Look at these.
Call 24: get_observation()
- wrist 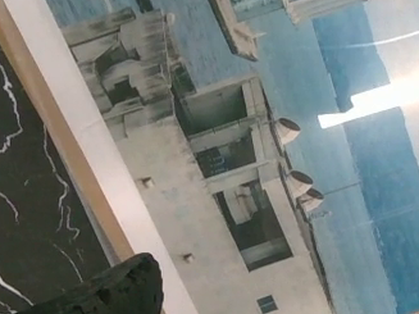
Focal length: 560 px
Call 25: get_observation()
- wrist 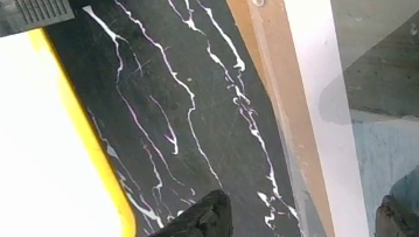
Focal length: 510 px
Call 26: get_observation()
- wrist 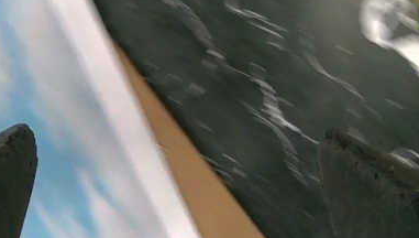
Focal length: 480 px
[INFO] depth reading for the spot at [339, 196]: 13.3 centimeters
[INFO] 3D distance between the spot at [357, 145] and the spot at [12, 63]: 14.7 centimeters
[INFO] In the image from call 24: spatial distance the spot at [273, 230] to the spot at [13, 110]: 12.0 centimeters
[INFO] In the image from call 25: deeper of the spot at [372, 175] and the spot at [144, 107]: the spot at [144, 107]
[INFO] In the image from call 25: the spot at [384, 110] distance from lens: 12.3 centimeters
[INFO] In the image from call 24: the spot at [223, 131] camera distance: 24.4 centimeters
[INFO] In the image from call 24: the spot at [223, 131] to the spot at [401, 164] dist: 8.2 centimeters
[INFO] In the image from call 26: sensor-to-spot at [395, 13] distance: 18.8 centimeters
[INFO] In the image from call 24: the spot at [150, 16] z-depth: 23.0 centimeters
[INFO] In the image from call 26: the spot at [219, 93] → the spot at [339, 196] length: 8.6 centimeters
